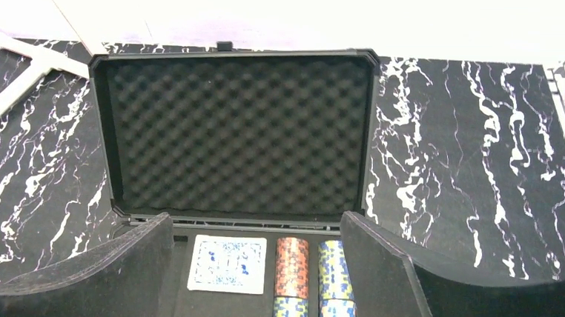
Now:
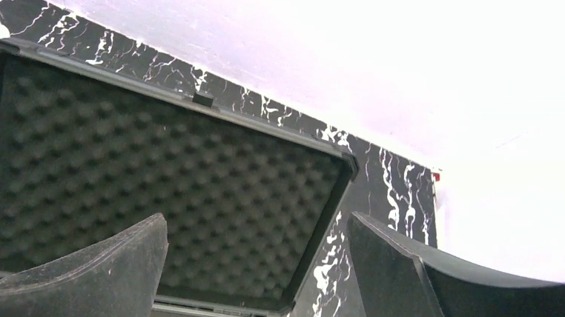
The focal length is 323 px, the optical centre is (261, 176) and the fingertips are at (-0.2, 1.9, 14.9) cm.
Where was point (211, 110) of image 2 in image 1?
[233, 52]
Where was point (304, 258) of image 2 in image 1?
[361, 167]
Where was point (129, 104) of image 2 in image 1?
[180, 72]
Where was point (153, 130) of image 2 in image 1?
[202, 86]
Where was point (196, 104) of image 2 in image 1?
[221, 52]
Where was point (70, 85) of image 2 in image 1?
[143, 72]
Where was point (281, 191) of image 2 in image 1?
[319, 108]
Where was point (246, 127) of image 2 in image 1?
[265, 56]
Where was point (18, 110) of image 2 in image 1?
[120, 100]
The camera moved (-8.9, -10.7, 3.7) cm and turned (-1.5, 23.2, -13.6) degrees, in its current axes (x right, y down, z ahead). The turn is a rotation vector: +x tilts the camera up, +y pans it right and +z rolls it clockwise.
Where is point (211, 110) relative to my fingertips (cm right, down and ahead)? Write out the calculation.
Match in image 1: (233, 52)
Lens distortion: small
Corrected for the turn = (233, 52) rotated by (1.5, -23.2, 13.6) degrees = (126, 8)
Disparity in y = 8 − 110 = -102 px
Pixels from centre = 8 − 176 = -168 px
Depth = (focal length × move down − pixels from centre × move ahead) / disparity = (323 × (-10.7) − (-168) × 3.7) / (-102) = (-3456.1 − (-621.6)) / (-102) = -2834.5 / (-102) = 27.8 cm
Right of the camera = (x − centre x) × depth / focal length = (211 − 261) × 27.8 / 323 = -4.3 cm
Down from the camera = (y − centre y) × depth / focal length = (110 − 176) × 27.8 / 323 = -5.7 cm
Offset = (right, down, depth) − fingertips = (-4.3, -5.7, 27.8) − (-0.2, 1.9, 14.9) = (-4.1, -7.6, 12.9) cm
Between the fingers? no
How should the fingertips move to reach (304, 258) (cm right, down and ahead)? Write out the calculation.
Match in image 1: (361, 167)
Lens distortion: small
Corrected for the turn = (361, 167) rotated by (1.5, -23.2, 13.6) degrees = (229, 167)
Disparity in y = 167 − 258 = -91 px
Pixels from centre = 167 − 176 = -9 px
Depth = (focal length × move down − pixels from centre × move ahead) / disparity = (323 × (-10.7) − (-9) × 3.7) / (-91) = (-3456.1 − (-33.3)) / (-91) = -3422.8 / (-91) = 37.6 cm
Right of the camera = (x − centre x) × depth / focal length = (304 − 261) × 37.6 / 323 = 5.0 cm
Down from the camera = (y − centre y) × depth / focal length = (258 − 176) × 37.6 / 323 = 9.5 cm
Offset = (right, down, depth) − fingertips = (5.0, 9.5, 37.6) − (-0.2, 1.9, 14.9) = (5.2, 7.6, 22.7) cm
Between the fingers? no
